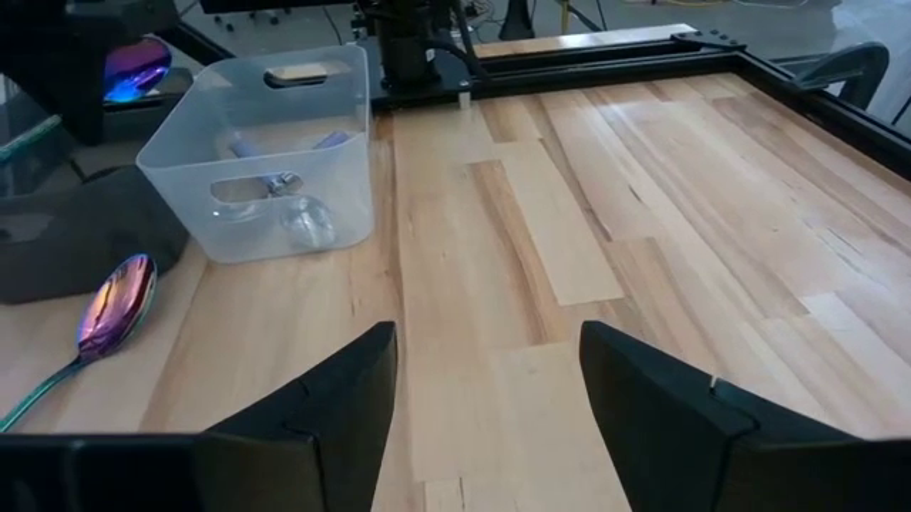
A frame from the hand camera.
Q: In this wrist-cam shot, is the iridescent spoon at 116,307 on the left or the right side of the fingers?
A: left
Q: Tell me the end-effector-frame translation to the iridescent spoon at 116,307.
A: left: 213 mm / down: 69 mm / forward: 150 mm
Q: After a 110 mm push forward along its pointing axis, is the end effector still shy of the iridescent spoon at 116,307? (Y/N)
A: Y
